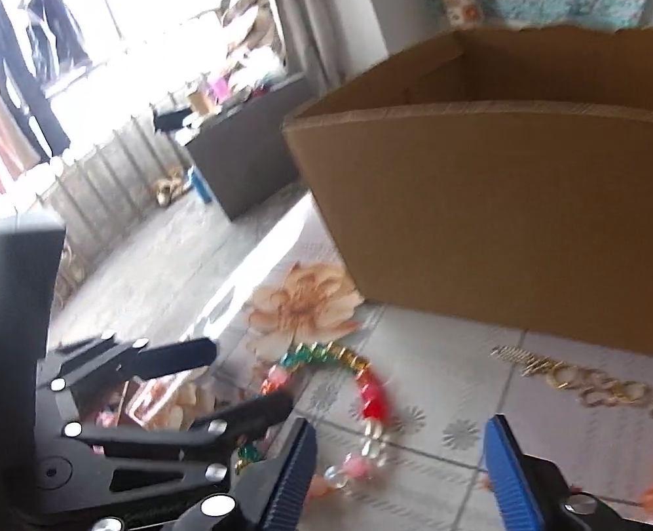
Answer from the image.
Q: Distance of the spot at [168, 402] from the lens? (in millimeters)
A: Approximately 233 millimeters.
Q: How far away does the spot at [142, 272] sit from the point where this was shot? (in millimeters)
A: Approximately 1716 millimeters.
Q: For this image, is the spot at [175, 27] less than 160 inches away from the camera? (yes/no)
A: Yes.
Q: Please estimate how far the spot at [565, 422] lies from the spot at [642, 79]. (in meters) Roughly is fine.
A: Approximately 0.26 meters.
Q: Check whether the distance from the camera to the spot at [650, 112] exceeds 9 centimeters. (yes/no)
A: Yes.
